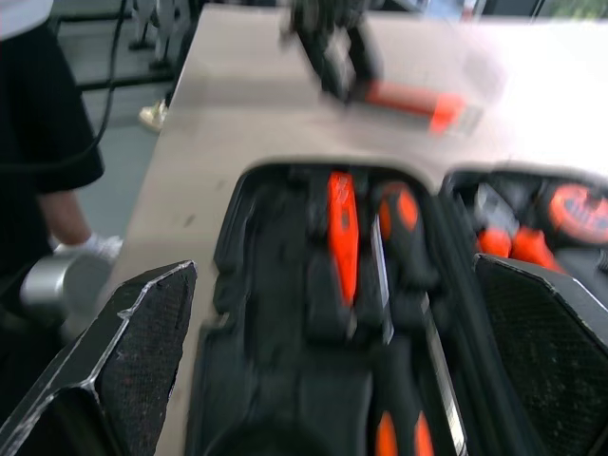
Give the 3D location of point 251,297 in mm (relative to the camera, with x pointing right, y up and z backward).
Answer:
(-27, -40, -213)

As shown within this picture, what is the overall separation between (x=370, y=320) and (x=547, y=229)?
5.39 inches

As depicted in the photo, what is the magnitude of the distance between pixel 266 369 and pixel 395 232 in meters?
0.116

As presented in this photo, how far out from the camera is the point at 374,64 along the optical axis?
13.31 inches

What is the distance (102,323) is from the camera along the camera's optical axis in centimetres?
6.4

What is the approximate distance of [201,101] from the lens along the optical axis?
39.1 centimetres

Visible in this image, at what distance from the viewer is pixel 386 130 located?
0.348 m

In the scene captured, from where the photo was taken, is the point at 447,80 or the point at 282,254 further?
the point at 447,80

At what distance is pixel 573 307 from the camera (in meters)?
0.065

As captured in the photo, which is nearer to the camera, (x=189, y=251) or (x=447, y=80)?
(x=189, y=251)

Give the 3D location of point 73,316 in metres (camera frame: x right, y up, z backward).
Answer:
(-0.206, -0.082, -0.340)

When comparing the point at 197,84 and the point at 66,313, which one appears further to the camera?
the point at 197,84

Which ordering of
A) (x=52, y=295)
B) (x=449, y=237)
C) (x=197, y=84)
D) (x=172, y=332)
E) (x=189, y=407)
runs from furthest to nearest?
(x=197, y=84)
(x=52, y=295)
(x=449, y=237)
(x=189, y=407)
(x=172, y=332)

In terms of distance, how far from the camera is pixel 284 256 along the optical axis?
241 mm

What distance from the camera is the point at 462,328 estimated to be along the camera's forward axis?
197 mm

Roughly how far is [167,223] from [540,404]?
0.247 metres

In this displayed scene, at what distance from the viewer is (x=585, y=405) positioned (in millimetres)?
60

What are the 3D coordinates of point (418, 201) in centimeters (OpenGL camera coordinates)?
(8.3, 1.7, -26.0)

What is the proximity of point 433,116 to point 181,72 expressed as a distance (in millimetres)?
288

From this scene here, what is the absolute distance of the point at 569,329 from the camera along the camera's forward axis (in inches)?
2.51

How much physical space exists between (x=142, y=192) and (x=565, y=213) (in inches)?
11.86

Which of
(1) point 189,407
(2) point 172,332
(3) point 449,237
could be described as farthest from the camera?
(3) point 449,237
